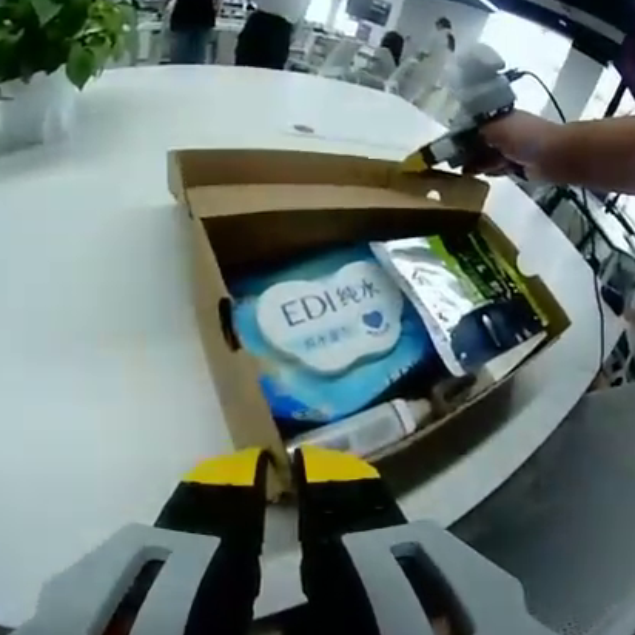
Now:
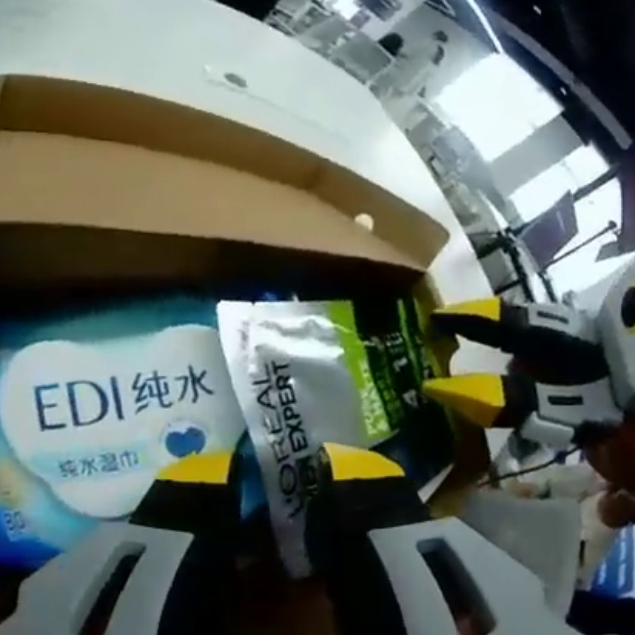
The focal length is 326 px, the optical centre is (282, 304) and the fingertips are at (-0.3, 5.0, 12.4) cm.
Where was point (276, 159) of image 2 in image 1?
[361, 171]
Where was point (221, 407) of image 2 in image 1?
[386, 298]
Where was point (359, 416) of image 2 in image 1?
[464, 291]
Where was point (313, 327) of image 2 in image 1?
[422, 249]
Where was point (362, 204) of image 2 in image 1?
[428, 185]
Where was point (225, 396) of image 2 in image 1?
[387, 292]
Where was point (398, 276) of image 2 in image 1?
[465, 217]
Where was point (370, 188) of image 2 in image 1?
[430, 173]
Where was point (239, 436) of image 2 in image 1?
[401, 311]
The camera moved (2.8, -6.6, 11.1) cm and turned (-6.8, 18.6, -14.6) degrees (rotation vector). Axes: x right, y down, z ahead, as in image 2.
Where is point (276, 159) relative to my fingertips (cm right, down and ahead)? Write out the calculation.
Match in image 1: (361, 171)
Lens distortion: too large to triangulate
Depth by eye ~ 27.1 cm
Right of the camera ~ -0.5 cm
Down from the camera ~ -12.9 cm
From the fingertips = (right, down, depth) - fingertips = (-0.5, -12.9, 27.1) - (-0.3, 5.0, 12.4) = (-0.2, -17.9, 14.7) cm
Between the fingers? no
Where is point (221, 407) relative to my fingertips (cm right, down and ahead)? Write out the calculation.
Match in image 1: (386, 298)
Lens distortion: small
With the camera's turn undone = (386, 298) rotated by (6.8, -18.6, 14.6) degrees = (281, 273)
Disparity in y = 273 - 407 = -134 px
Pixels from centre = 273 - 304 = -31 px
Depth = (focal length * move down - pixels from centre * move ahead) / disparity = (326 * (-6.6) - (-31) * 11.1) / (-134) = (-2151.6 - (-344.1)) / (-134) = -1807.5 / (-134) = 13.5 cm
Right of the camera ~ -2.7 cm
Down from the camera ~ 4.5 cm
From the fingertips = (right, down, depth) - fingertips = (-2.7, 4.5, 13.5) - (-0.3, 5.0, 12.4) = (-2.4, -0.5, 1.1) cm
Between the fingers? maybe
